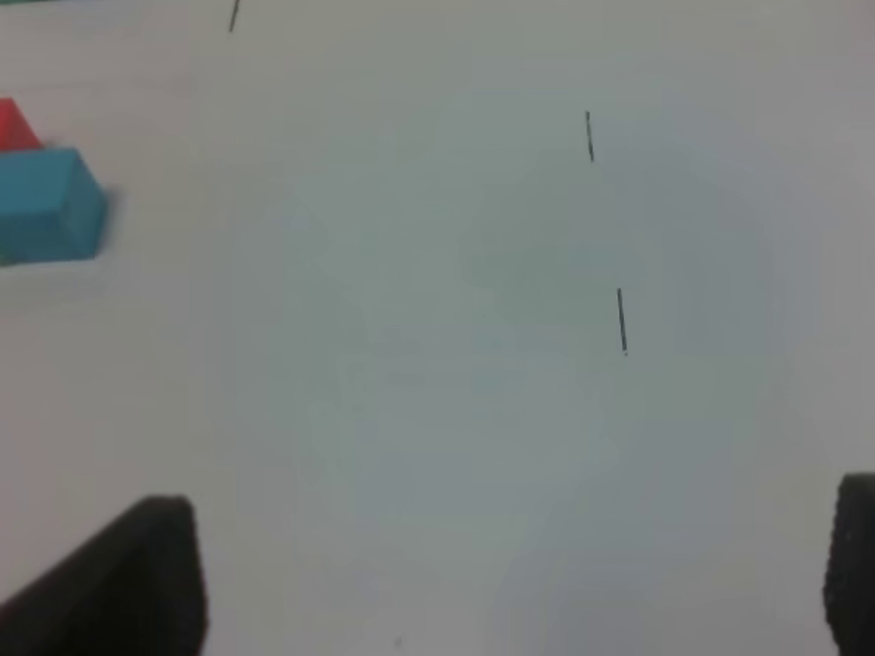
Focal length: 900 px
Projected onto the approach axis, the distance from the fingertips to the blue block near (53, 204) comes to 12.3 in.
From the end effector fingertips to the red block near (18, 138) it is 17.1 in.
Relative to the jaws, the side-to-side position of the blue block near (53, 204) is 7.4 in left.
